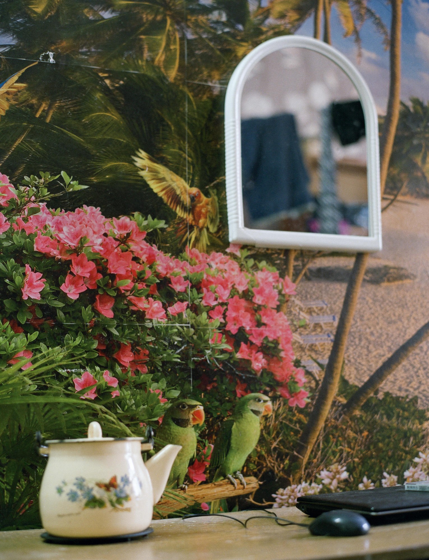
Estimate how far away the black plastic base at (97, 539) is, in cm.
76.7
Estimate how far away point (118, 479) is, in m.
0.767
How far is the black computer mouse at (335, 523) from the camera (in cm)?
77.7
